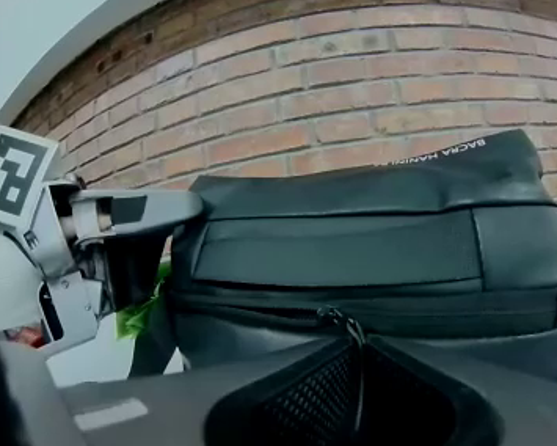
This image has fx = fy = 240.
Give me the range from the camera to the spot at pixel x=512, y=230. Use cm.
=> The camera is 6.9 cm from the spot at pixel x=512, y=230.
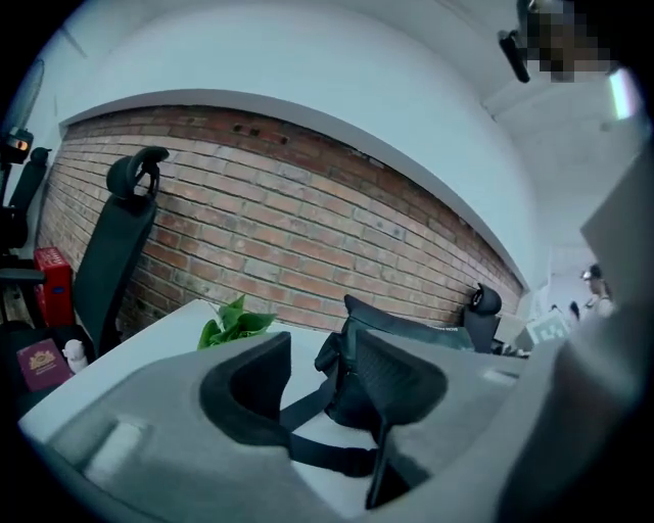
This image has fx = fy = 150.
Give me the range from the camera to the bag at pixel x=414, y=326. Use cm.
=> The camera is 26.0 cm from the bag at pixel x=414, y=326.
